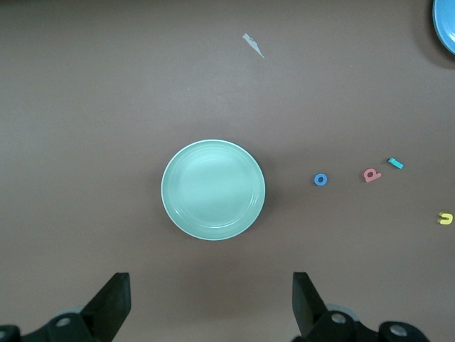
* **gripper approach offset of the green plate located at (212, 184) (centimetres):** 38.0
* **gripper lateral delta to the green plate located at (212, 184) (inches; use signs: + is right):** -1.0
